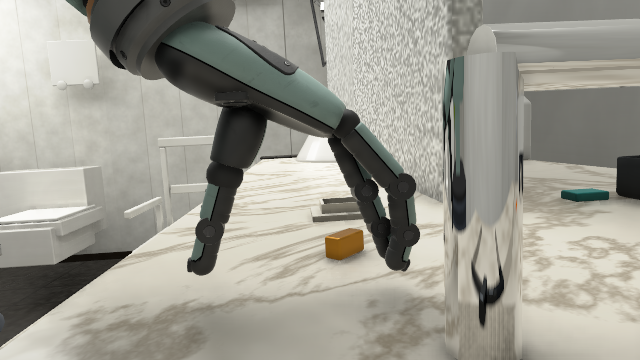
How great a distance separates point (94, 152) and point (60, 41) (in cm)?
88.0

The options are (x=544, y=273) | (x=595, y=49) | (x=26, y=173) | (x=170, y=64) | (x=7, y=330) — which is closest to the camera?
(x=595, y=49)

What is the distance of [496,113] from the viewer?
0.424ft

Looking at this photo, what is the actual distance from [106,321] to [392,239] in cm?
14.8

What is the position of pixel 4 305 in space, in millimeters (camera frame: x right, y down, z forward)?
(-1988, 791, 2457)

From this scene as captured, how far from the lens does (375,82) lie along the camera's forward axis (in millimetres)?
783

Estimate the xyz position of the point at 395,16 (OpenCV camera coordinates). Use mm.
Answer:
(118, -256, 610)

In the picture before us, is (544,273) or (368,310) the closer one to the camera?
(368,310)

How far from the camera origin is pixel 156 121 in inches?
127.77

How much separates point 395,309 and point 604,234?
210 mm

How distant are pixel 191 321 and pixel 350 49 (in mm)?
1000

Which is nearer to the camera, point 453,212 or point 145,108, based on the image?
point 453,212

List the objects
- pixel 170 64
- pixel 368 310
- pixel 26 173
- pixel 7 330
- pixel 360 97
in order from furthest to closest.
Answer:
pixel 26 173
pixel 7 330
pixel 360 97
pixel 368 310
pixel 170 64

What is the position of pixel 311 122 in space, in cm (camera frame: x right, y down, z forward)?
(-0.4, -2.6, 17.9)

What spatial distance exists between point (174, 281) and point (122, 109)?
3409 millimetres

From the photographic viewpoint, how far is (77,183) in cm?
270.7

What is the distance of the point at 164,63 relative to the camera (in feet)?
0.532

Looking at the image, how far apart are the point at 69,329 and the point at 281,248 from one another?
0.490ft

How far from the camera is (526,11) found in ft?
4.122

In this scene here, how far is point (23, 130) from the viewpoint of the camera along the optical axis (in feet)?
10.452

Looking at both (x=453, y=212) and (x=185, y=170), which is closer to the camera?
(x=453, y=212)

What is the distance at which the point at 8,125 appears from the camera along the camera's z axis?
3.174 meters

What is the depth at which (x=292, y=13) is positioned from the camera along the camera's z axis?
126.78 inches
